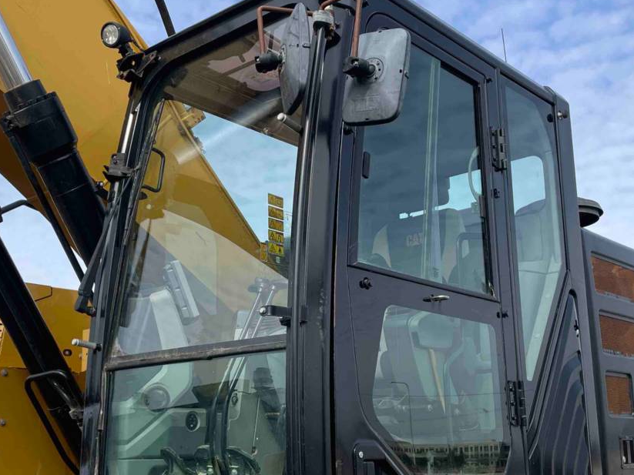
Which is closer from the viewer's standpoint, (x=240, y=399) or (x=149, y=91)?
(x=240, y=399)

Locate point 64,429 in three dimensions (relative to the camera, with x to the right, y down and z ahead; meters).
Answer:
(-1.03, 0.78, 3.53)

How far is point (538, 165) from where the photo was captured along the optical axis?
3.48 meters

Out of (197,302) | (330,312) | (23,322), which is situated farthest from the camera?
(23,322)

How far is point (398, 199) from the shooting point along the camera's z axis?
104 inches

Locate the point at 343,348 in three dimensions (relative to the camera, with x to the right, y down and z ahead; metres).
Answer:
(0.07, 0.29, 2.29)

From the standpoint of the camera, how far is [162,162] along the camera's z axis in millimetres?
3001

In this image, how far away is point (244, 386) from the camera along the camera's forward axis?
2433mm

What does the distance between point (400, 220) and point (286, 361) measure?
2.00ft

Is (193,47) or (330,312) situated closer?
(330,312)

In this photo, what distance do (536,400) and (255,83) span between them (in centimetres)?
139

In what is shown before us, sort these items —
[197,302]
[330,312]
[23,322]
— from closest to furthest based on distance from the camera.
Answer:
[330,312]
[197,302]
[23,322]

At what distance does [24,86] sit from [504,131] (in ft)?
5.58

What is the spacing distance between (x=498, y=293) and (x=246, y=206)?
87cm

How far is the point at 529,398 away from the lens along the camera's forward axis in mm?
2931

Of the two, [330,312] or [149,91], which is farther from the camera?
[149,91]

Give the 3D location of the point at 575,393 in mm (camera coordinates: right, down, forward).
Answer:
(926, 564, 3233)

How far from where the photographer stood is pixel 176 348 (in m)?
2.63

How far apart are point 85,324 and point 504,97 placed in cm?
204

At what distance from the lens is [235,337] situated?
262 cm

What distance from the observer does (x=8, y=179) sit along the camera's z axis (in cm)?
389

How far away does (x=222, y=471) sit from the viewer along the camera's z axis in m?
2.48

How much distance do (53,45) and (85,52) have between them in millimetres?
150
